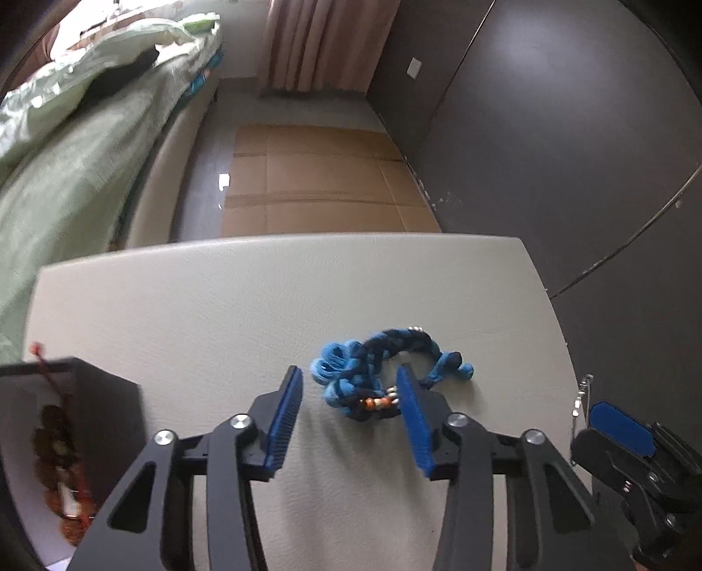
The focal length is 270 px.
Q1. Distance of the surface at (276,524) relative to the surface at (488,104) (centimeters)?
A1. 92 centimeters

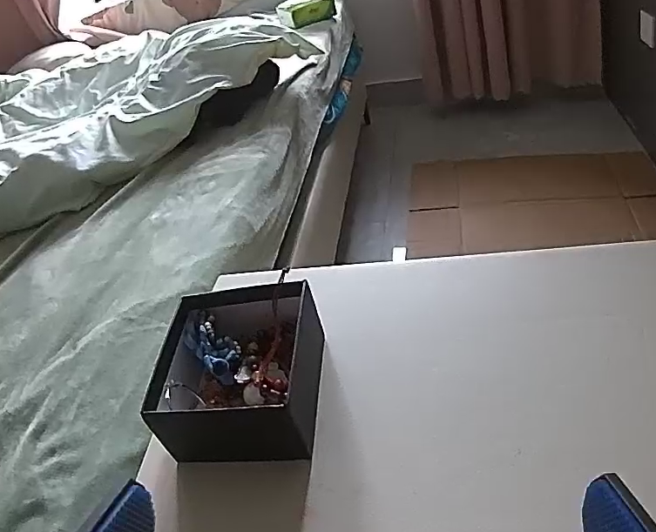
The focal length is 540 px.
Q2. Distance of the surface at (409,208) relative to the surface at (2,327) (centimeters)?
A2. 103 centimeters

